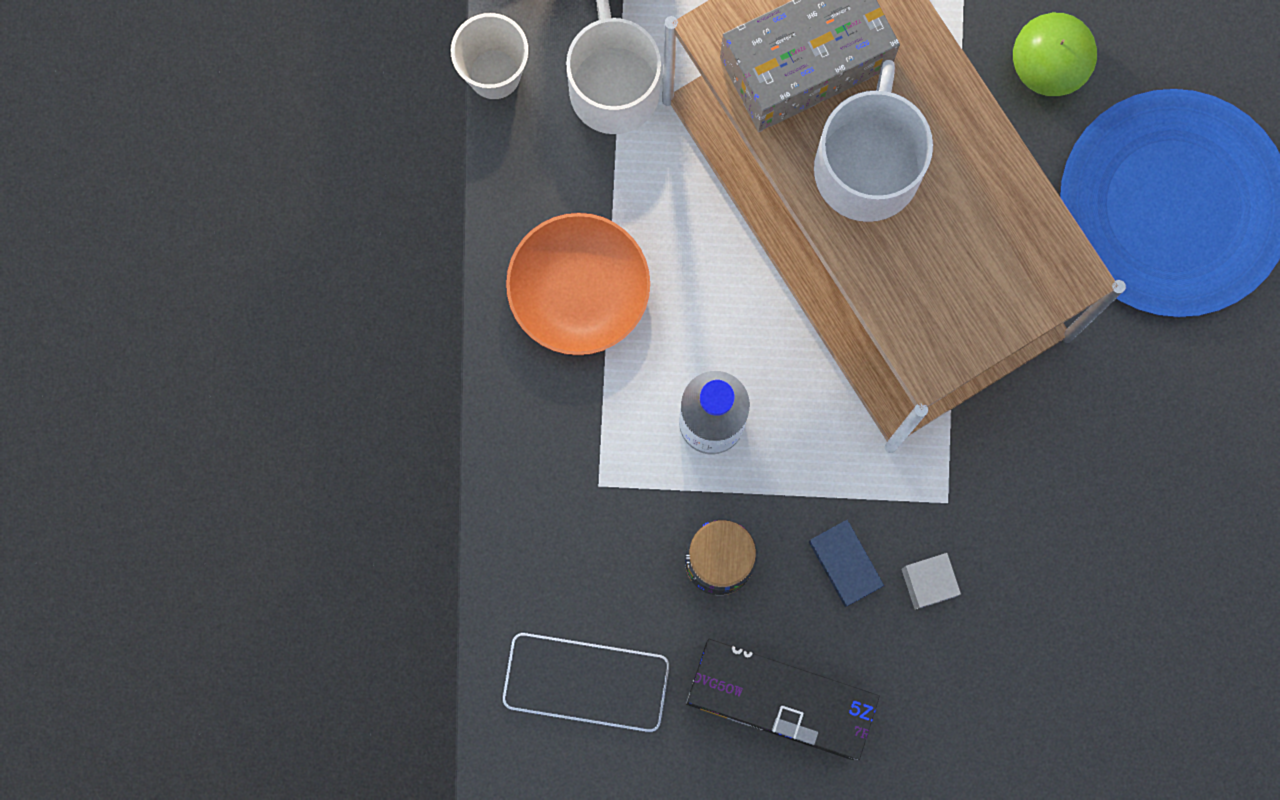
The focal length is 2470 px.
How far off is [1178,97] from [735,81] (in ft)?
1.650

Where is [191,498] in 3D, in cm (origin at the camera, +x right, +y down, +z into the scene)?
(-53.9, 11.8, 297.1)

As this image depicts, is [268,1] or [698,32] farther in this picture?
[268,1]

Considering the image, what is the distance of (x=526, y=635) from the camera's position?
7.482ft

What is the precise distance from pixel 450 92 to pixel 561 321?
0.795 metres

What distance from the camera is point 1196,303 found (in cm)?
231.7

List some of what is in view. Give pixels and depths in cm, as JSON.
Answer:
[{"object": "mug", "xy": [613, 74], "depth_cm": 236.0}, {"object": "cup", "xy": [490, 54], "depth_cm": 236.3}]

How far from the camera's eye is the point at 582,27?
2371 mm

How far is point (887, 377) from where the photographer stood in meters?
2.305

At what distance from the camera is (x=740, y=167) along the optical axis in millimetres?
2333

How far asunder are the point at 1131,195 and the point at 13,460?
140.1cm

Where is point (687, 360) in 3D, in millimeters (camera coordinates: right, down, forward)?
(45, -37, 2325)

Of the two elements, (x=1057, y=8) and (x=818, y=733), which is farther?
(x=1057, y=8)

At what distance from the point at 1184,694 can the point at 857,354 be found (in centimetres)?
43.5

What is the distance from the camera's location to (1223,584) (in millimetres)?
2296

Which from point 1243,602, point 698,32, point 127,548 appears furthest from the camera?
point 127,548

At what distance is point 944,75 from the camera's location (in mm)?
2103

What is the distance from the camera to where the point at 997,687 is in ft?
7.487
